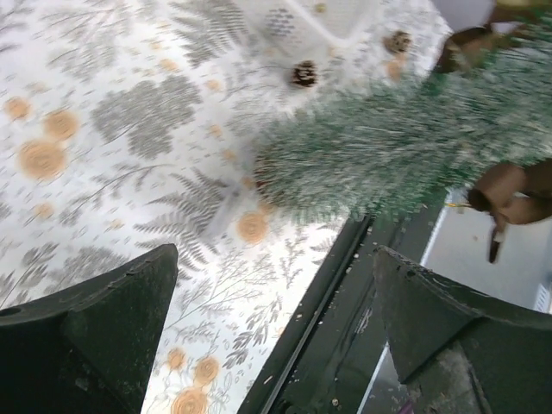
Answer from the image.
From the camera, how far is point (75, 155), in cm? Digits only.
34.8

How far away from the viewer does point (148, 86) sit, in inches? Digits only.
15.5

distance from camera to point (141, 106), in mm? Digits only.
388

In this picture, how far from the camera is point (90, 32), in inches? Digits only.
14.7

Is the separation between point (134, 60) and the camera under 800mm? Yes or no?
Yes

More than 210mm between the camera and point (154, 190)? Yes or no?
Yes

